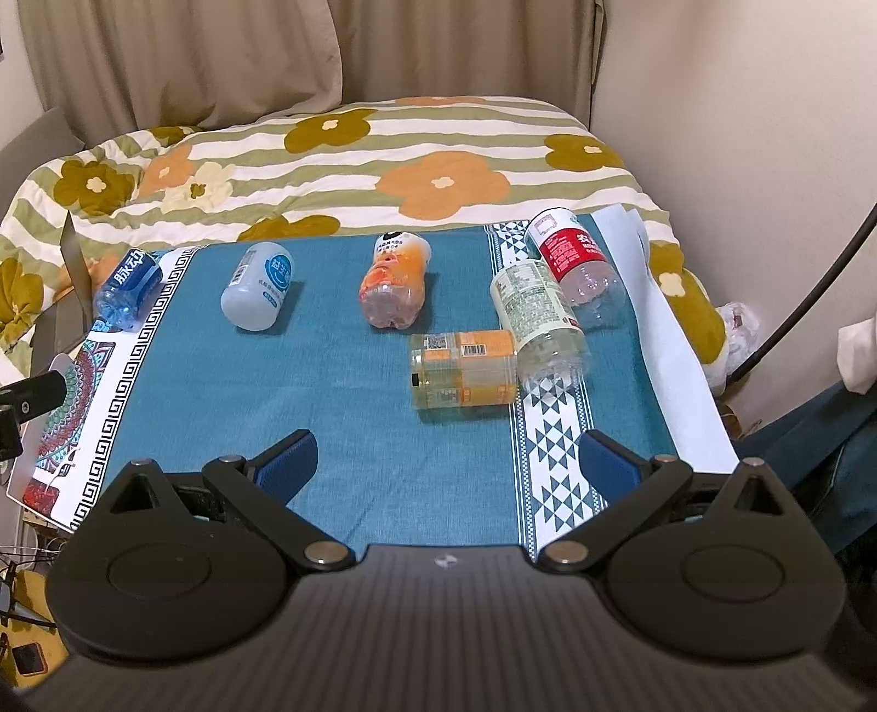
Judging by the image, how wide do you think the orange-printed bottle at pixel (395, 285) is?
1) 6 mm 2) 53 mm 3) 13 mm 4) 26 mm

2

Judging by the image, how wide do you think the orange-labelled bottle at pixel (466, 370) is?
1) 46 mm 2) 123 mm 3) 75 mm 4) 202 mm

3

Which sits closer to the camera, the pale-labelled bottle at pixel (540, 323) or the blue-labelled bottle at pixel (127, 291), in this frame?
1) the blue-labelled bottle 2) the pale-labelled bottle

2

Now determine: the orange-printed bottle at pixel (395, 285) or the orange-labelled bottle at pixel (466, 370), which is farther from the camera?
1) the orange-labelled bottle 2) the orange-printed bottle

2

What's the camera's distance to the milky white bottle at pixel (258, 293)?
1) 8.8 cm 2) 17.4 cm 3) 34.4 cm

3

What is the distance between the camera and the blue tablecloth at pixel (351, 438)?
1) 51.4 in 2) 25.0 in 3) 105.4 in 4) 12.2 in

4

